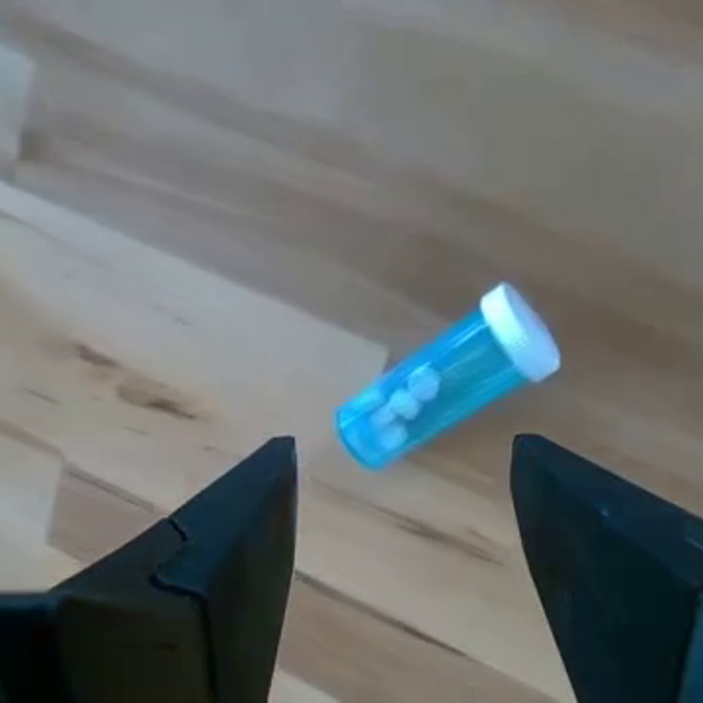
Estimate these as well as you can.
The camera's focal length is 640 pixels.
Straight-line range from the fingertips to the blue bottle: 3 inches.
